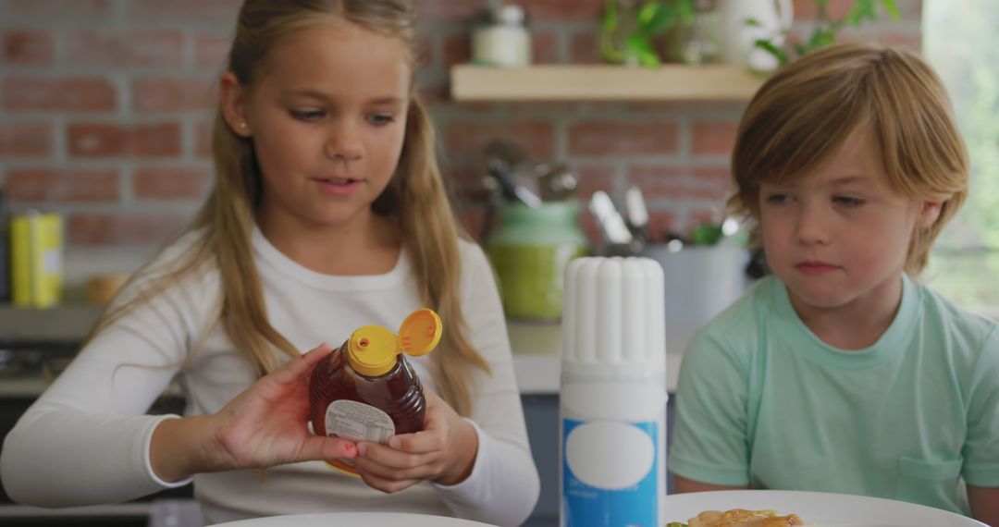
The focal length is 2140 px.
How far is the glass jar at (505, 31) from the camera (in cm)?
305.5
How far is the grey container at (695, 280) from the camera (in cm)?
290.3
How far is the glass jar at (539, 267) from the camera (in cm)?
294.6
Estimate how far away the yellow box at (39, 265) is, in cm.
304.2
